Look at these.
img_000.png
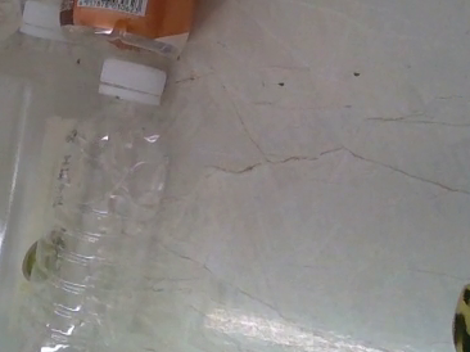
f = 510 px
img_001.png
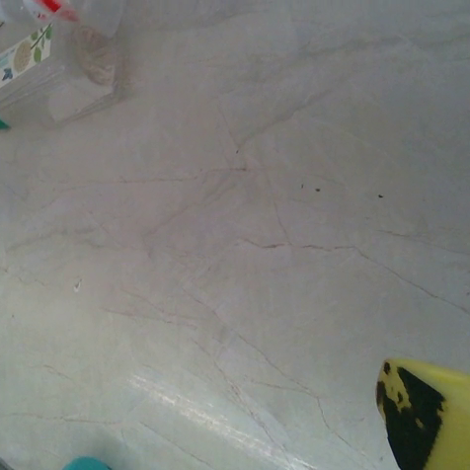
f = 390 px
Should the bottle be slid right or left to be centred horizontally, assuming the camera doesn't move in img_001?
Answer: Right.
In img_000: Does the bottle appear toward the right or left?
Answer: Left.
